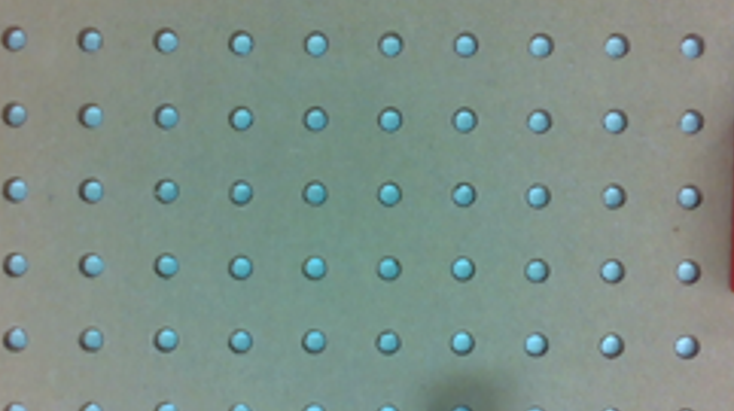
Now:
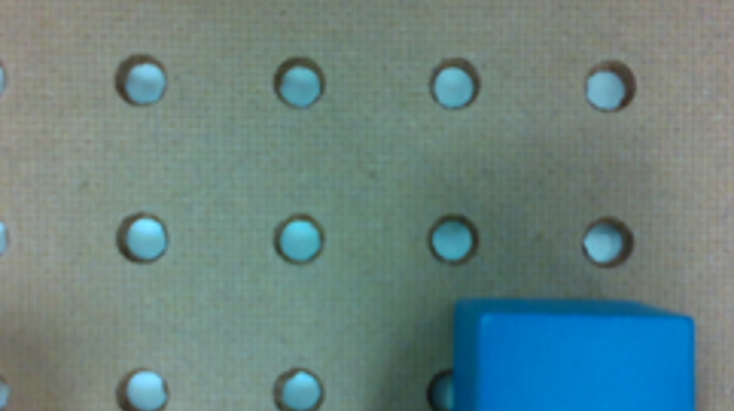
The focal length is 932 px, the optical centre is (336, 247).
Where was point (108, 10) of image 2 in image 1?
[298, 309]
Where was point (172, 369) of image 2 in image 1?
out of view
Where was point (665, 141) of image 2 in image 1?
[563, 370]
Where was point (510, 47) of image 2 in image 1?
[488, 325]
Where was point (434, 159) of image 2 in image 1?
[452, 378]
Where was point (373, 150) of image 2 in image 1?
[423, 374]
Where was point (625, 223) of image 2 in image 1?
[544, 410]
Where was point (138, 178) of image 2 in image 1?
[311, 387]
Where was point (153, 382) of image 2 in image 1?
out of view
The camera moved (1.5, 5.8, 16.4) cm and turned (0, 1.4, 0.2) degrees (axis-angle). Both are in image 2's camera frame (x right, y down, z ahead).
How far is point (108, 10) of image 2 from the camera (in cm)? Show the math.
In image 1: (298, 309)
Lens distortion: small
With the camera's turn undone = (298, 309) rotated by (0, -1.4, -0.2) degrees = (275, 309)
Shift in y = 309 - 10 = 299 px
Pixels from centre = 309 - 247 = 62 px
Depth = (focal length · move down - pixels from centre · move ahead) / shift = (932 · 5.8 - 62 · 16.4) / 299 = (5405.6 - 1016.8) / 299 = 4388.8 / 299 = 14.7 cm
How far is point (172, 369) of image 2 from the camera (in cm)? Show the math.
In image 1: out of view, so can't triangulate
Depth by eye ≈ 14.9 cm
